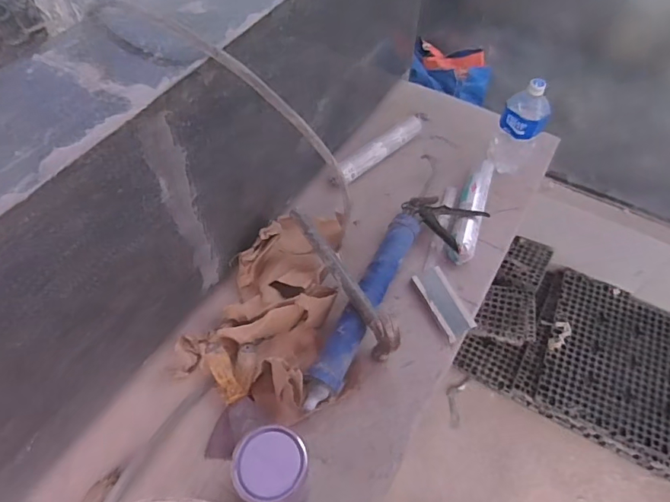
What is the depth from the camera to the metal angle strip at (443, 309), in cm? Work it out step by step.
Edges: (425, 269), (464, 335)
Physical span across the view ~ 14.2 cm
Span in the image = sqrt((464 - 425)**2 + (335 - 269)**2) = 77 px
Focal length ~ 480 px
Depth = focal length * physical span / span in the image = 480 * 14.2 / 77 = 88.5 cm
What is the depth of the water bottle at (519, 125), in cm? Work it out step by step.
Edges: (541, 78), (501, 173)
Physical span across the view ~ 21.5 cm
Span in the image = sqrt((541 - 501)**2 + (173 - 78)**2) = 103 px
Depth = focal length * physical span / span in the image = 480 * 21.5 / 103 = 100.2 cm
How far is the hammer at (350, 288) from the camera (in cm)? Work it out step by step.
Edges: (297, 211), (383, 360)
Physical span across the view ~ 30.3 cm
Span in the image = sqrt((383 - 297)**2 + (360 - 211)**2) = 172 px
Depth = focal length * physical span / span in the image = 480 * 30.3 / 172 = 84.6 cm
